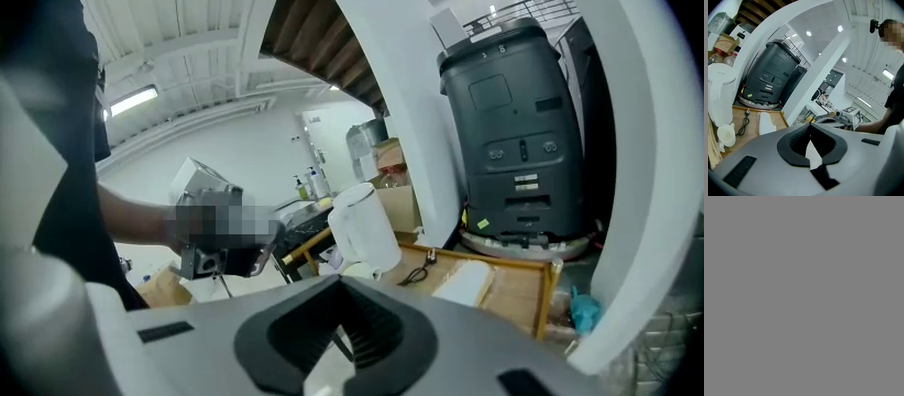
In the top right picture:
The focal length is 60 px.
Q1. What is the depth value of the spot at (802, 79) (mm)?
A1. That's 908 mm.

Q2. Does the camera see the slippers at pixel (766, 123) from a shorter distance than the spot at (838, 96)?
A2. yep

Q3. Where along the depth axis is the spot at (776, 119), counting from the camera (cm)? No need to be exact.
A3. Looks like 45 cm.

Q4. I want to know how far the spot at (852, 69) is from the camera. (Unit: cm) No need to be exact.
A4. 192 cm.

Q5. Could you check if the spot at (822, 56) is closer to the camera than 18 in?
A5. nope

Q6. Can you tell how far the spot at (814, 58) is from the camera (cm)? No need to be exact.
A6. 546 cm from the camera.

